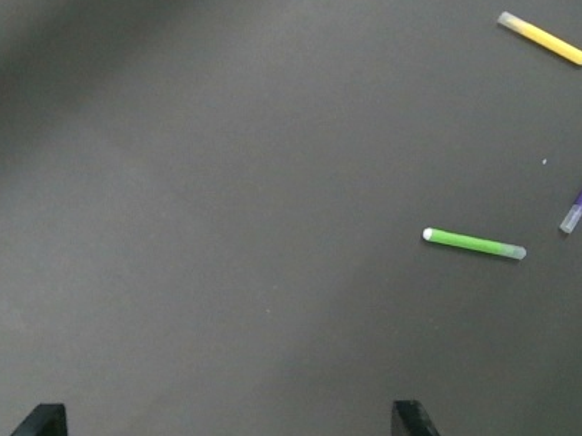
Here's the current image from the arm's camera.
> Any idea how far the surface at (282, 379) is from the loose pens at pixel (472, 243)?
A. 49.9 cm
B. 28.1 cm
B
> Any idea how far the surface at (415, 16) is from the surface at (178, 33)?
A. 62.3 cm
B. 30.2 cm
B
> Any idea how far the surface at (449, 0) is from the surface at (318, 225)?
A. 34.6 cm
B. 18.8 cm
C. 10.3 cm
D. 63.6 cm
A
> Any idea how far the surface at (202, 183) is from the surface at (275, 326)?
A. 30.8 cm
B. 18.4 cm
B
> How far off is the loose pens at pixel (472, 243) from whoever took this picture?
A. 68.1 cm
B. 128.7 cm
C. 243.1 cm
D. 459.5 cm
A
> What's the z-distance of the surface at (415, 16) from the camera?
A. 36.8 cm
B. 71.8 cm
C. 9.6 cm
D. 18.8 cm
B
